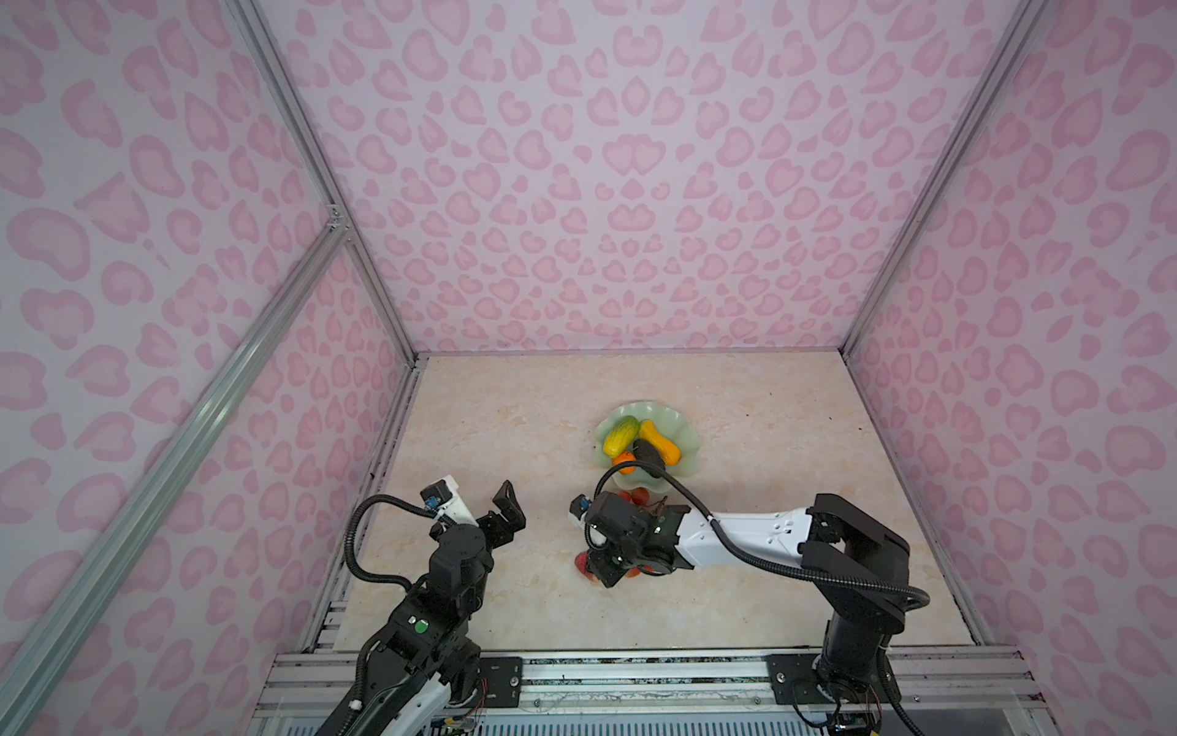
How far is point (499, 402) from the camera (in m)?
1.14
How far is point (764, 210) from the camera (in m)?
0.98
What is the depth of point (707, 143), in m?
0.88
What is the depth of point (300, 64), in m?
0.77
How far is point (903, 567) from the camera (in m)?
0.48
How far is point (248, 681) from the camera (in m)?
0.72
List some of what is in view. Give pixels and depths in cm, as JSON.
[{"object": "diagonal aluminium frame bar", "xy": [271, 314], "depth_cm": 74.7}]
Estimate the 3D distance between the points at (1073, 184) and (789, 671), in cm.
86.1
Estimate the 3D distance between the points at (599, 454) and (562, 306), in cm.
41.1
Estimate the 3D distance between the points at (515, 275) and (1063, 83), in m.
1.00
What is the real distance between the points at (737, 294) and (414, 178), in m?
0.77
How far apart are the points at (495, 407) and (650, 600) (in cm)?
57.0
